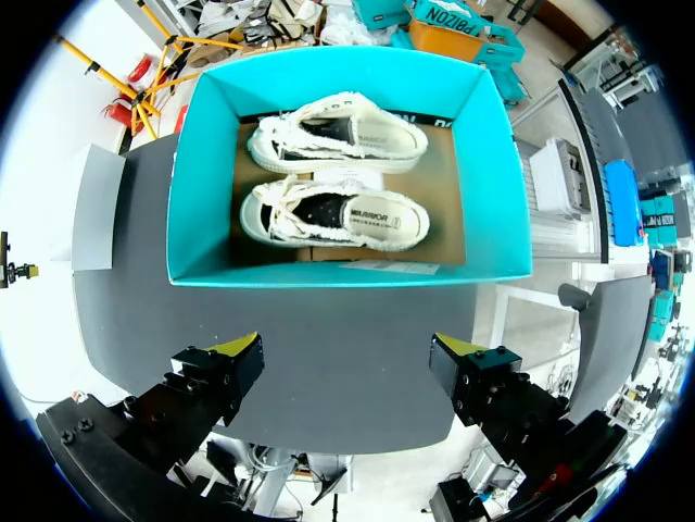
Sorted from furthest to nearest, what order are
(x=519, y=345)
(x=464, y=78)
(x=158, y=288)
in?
1. (x=519, y=345)
2. (x=158, y=288)
3. (x=464, y=78)

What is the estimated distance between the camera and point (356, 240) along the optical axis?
9.67 inches

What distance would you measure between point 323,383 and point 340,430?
121mm

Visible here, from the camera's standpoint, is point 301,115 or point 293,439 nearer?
point 301,115

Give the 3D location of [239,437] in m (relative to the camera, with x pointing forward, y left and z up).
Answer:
(0.351, 0.245, -0.399)

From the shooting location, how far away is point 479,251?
303 mm

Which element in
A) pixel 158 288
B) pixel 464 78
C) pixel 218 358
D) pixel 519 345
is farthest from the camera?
pixel 519 345

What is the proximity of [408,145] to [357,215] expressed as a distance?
0.13 m

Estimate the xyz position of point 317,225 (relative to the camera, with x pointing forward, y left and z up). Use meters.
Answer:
(0.270, 0.038, 0.040)

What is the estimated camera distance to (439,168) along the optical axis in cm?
34.2

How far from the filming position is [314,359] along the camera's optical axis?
350mm

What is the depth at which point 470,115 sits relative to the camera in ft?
0.86

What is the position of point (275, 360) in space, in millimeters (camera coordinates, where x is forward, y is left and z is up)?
(349, 126, -173)

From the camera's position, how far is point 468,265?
0.33 meters

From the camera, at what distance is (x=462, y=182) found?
0.33 meters

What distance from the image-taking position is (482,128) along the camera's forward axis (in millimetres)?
246

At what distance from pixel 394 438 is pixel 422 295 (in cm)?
31.2

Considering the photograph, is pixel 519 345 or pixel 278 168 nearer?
pixel 278 168

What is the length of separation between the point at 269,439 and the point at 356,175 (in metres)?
0.55

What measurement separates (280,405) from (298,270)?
28.0cm

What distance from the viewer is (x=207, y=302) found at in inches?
13.67

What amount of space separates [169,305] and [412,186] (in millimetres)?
501

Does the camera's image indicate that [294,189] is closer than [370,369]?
Yes
